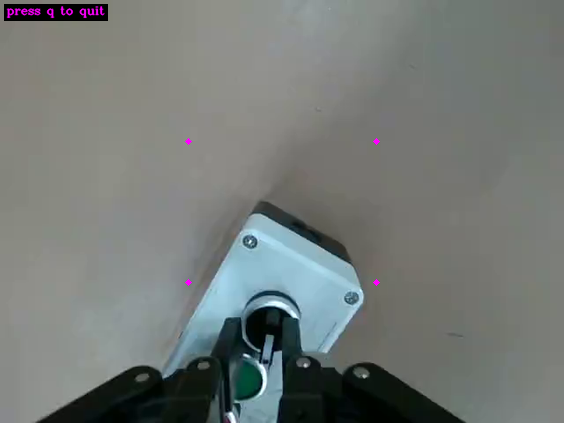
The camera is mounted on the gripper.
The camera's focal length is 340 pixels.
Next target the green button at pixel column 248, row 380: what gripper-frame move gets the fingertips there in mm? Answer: 8 millimetres left, 27 millimetres down, 5 millimetres forward
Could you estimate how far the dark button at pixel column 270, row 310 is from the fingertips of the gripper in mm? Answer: 10 millimetres
